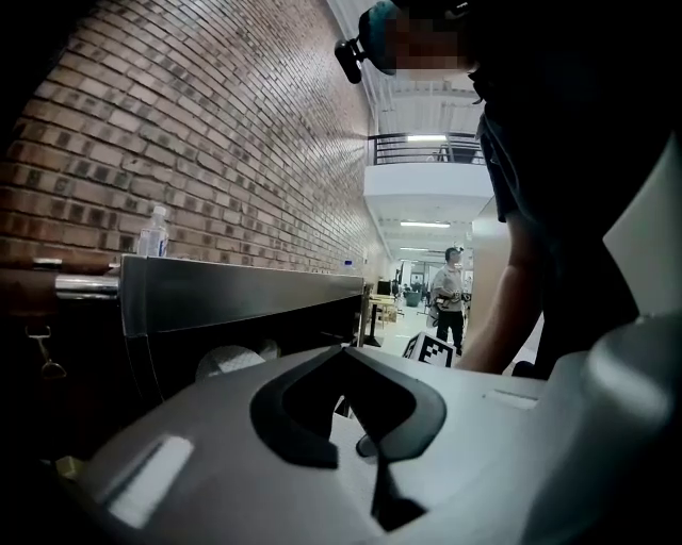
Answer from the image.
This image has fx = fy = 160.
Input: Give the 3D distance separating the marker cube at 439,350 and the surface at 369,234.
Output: approximately 10.5 feet
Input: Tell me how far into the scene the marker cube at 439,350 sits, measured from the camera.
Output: approximately 0.6 feet
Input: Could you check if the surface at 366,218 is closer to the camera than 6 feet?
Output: no
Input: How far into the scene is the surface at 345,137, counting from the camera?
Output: approximately 5.5 feet
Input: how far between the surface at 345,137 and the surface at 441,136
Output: approximately 7.2 feet
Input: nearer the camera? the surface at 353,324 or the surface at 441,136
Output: the surface at 353,324
